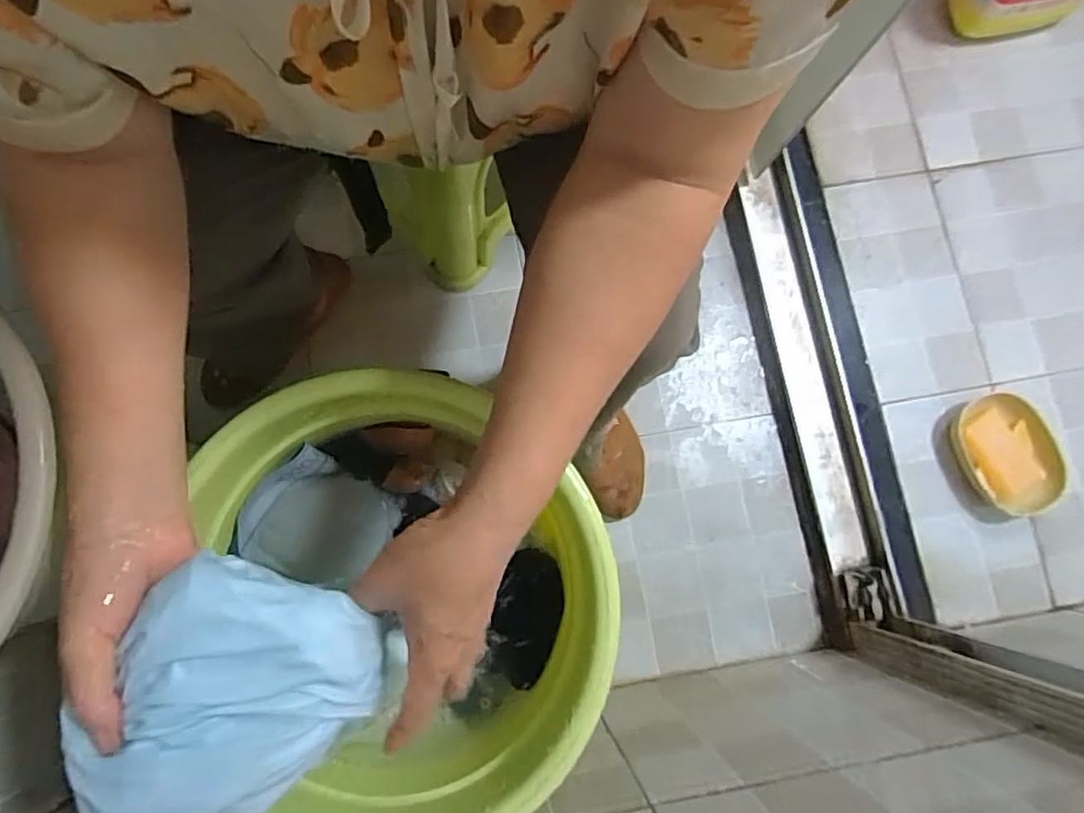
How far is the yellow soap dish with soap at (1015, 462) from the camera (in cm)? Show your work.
Edge pixels: (975, 398), (1042, 512)
Actual size ≈ 16.4 cm
Size in pixels = √((1042 - 975)² + (512 - 398)²) = 132 px
Focal length ≈ 630 px
Distance = focal length · actual size / size in pixels = 630 · 16.4 / 132 = 78.3 cm
